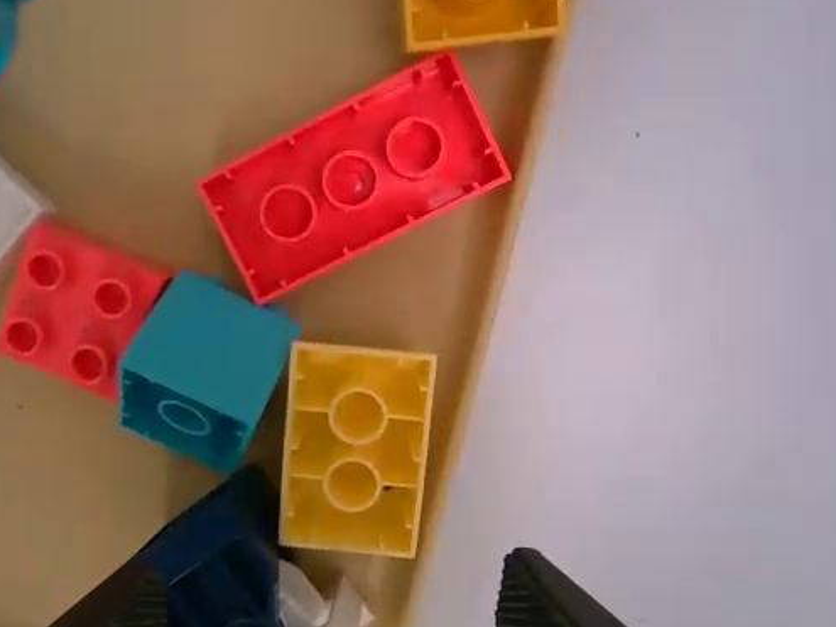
What would the yellow block near column 353, row 450 measure tip to tip in millimeters? Answer: 49 mm
Figure out the length of the long red block near column 355, row 174. (Unit: millimeters) Answer: 65 mm
To pick up the long red block near column 355, row 174, how wide is it across in millimeters? Answer: 32 mm
the yellow block near column 353, row 450 how wide
(Unit: millimeters) Answer: 32 mm
How far is the long red block near column 355, row 174 from the teal block near column 208, row 372 in millimeters? Answer: 56 mm
Width across the small red block near column 83, row 308, please. (Unit: millimeters) Answer: 30 mm
For my lab report, what is the width of the teal block near column 208, row 372 in millimeters? Answer: 32 mm
